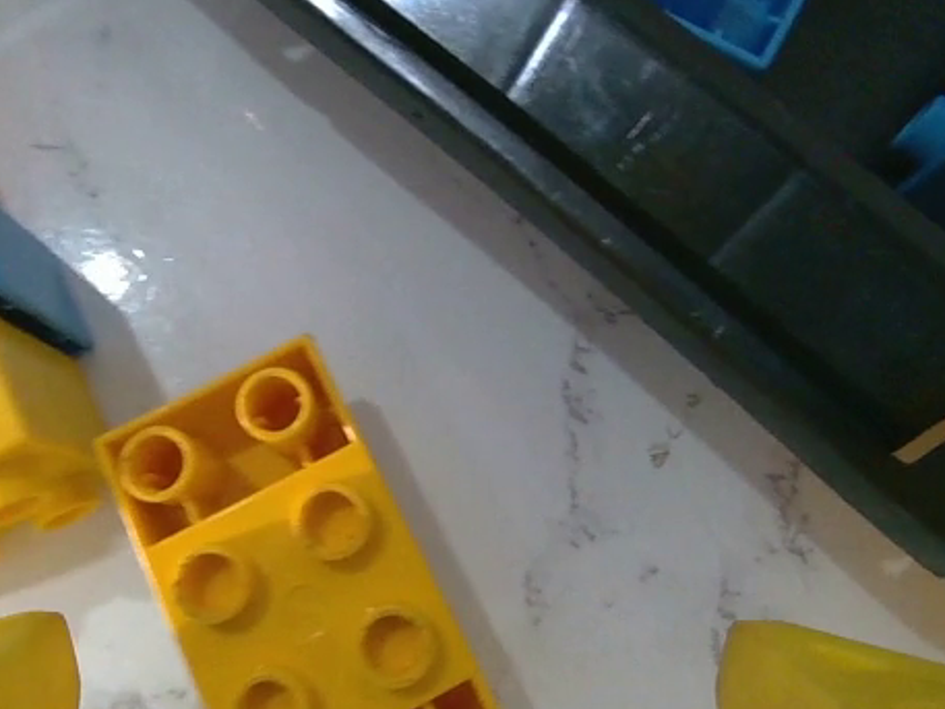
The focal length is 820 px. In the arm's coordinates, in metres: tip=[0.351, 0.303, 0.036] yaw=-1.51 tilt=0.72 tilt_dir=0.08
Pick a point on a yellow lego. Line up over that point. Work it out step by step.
Yellow lego: at (348, 701)
Where the gripper would land: (398, 658)
Offset right in the image: about -0.006 m
Offset up in the image: about -0.006 m
Image right, in the arm's axes = (cos(yaw), sin(yaw)) = (cos(-1.51), sin(-1.51)) = (0.061, -0.998)
Image up, in the arm's axes = (-sin(yaw), cos(yaw)) = (0.998, 0.061)
Move = offset right * image right + offset up * image up = -0.006 * (0.061, -0.998) + (-0.006) * (0.998, 0.061) = (-0.006, 0.006) m
Goal = tip + move = (0.351, 0.303) + (-0.006, 0.006) = (0.345, 0.309) m
Length of the move = sqrt((-0.006)^2 + 0.006^2) = 0.008 m
Lined up before moving (within 0.02 m)? 0.008 < 0.02, so yes
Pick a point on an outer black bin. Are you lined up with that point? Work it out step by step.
Outer black bin: at (716, 189)
Where the gripper would land: (398, 658)
Offset right in the image: about 0.035 m
Offset up in the image: about 0.050 m
Image right, in the arm's axes = (cos(yaw), sin(yaw)) = (cos(-1.51), sin(-1.51)) = (0.061, -0.998)
Image up, in the arm's axes = (-sin(yaw), cos(yaw)) = (0.998, 0.061)
Move = offset right * image right + offset up * image up = 0.035 * (0.061, -0.998) + 0.050 * (0.998, 0.061) = (0.052, -0.032) m
Goal = tip + move = (0.351, 0.303) + (0.052, -0.032) = (0.403, 0.271) m
Length of the move = sqrt(0.052^2 + (-0.032)^2) = 0.061 m
Lined up (within 0.02 m)? 0.061 >= 0.02, so no
